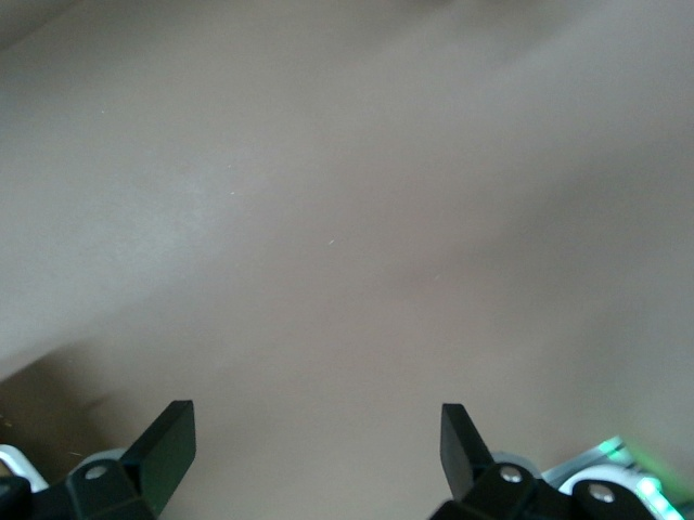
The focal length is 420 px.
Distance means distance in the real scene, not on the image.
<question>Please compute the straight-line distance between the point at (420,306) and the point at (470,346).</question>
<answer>9.5 cm</answer>
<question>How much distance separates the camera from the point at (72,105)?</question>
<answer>52.7 cm</answer>
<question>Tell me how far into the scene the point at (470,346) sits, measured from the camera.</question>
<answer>59.6 cm</answer>
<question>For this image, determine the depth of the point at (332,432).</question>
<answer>62.0 cm</answer>
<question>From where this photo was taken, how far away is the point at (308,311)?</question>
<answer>58.3 cm</answer>
